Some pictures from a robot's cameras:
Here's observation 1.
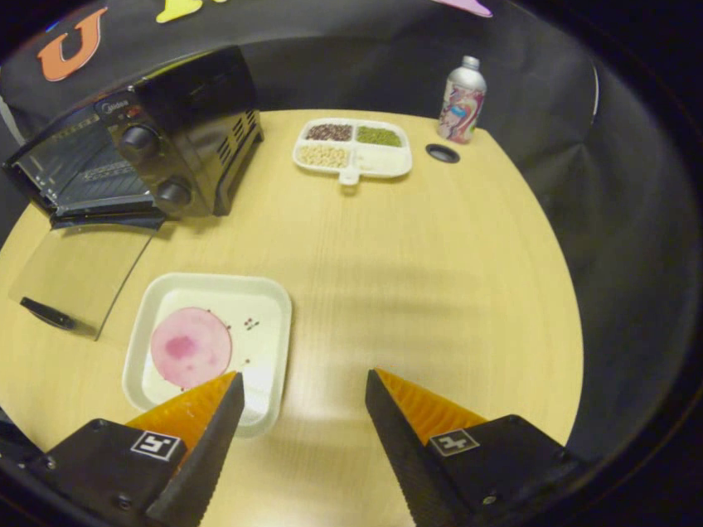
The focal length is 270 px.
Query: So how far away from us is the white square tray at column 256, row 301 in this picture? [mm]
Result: Approx. 230 mm.
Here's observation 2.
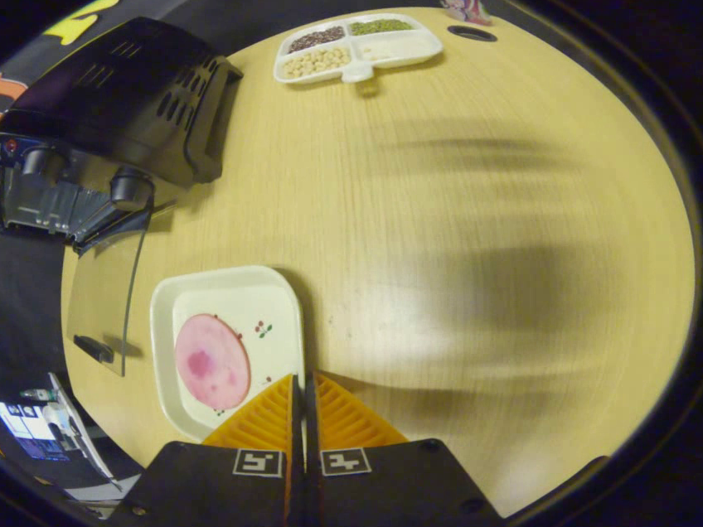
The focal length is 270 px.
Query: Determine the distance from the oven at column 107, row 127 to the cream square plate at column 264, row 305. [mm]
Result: Approx. 180 mm.
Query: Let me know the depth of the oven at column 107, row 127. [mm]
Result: Approx. 92 mm.
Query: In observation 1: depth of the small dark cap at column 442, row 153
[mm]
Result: Approx. 367 mm.
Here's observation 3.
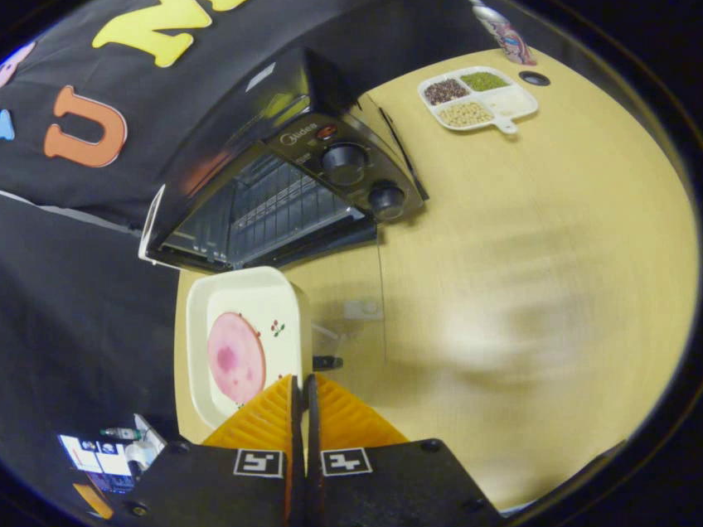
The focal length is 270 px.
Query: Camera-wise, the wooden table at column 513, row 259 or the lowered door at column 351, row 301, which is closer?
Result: The wooden table.
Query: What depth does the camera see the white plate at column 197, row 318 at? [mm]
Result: Approx. 194 mm.
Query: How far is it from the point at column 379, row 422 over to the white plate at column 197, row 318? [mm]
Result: Approx. 178 mm.
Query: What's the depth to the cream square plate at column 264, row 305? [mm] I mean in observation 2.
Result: Approx. 163 mm.
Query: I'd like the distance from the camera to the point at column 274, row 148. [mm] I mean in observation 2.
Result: Approx. 187 mm.
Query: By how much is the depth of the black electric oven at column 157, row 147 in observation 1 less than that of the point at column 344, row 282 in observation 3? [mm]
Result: 192 mm.
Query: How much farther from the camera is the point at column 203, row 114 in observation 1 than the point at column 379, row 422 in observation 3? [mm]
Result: 101 mm.
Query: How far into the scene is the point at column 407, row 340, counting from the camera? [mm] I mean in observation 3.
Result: Approx. 277 mm.
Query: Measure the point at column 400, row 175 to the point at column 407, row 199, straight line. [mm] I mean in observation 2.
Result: Approx. 18 mm.
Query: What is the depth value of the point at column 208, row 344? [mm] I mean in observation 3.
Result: Approx. 192 mm.
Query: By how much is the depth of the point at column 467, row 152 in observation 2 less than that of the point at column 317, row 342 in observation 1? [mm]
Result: 75 mm.
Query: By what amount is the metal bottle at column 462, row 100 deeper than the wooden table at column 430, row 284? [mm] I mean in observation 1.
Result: Approx. 59 mm.
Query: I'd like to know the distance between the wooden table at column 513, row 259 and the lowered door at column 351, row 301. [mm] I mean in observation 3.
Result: Approx. 202 mm.
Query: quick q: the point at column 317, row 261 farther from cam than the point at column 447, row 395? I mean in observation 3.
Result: Yes.
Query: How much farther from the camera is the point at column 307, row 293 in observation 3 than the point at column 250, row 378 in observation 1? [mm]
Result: 182 mm.
